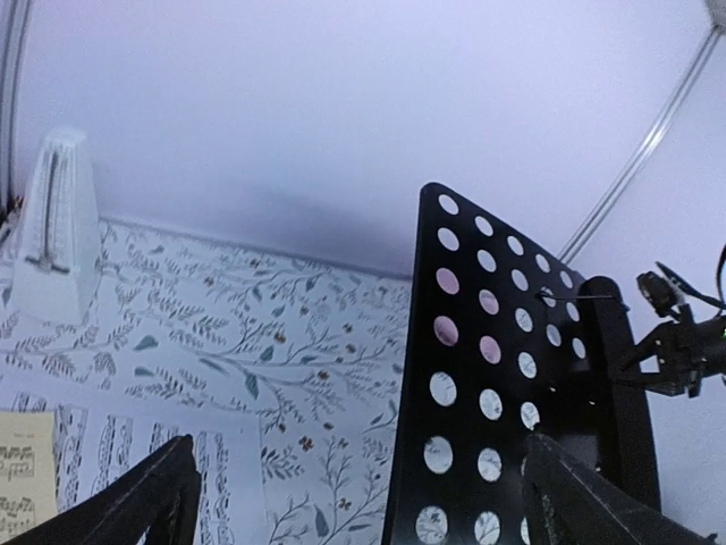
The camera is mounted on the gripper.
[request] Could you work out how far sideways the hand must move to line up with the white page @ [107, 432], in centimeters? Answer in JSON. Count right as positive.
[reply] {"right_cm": -23.7}
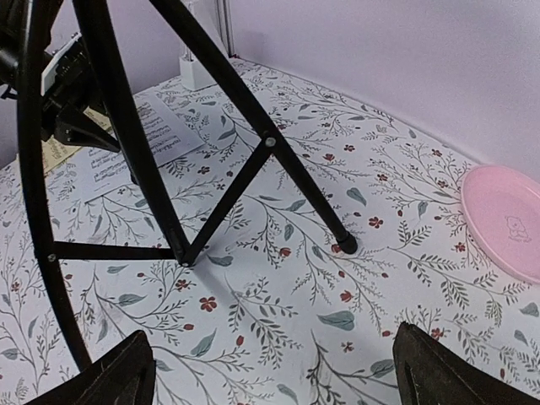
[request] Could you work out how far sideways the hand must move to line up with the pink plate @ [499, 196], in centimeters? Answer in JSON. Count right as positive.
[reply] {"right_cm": 32.4}
